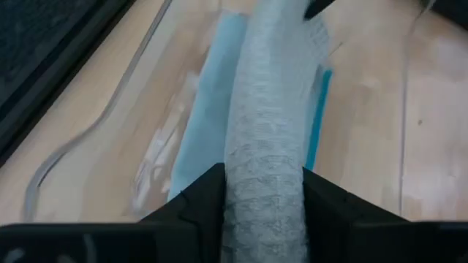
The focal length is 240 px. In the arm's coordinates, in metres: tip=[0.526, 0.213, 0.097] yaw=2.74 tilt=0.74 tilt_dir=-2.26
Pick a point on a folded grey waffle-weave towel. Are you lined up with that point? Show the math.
Folded grey waffle-weave towel: at (265, 139)
Where the gripper would land if it went straight down: (257, 174)
Offset right in the picture ≈ -0.004 m
Offset up in the picture ≈ 0.010 m
Picture right, in the arm's axes = (cos(yaw), sin(yaw)) = (cos(2.74), sin(2.74)) = (-0.920, 0.391)
Picture up, in the arm's axes = (-sin(yaw), cos(yaw)) = (-0.391, -0.920)
Move = offset right * picture right + offset up * picture up = -0.004 * (-0.920, 0.391) + 0.010 * (-0.391, -0.920) = (0.000, -0.011) m
Goal = tip + move = (0.526, 0.213) + (0.000, -0.011) = (0.526, 0.202) m
Distance to move = sqrt(0.000^2 + (-0.011)^2) = 0.011 m
Lined up (within 0.02 m)? 0.011 < 0.02, so yes
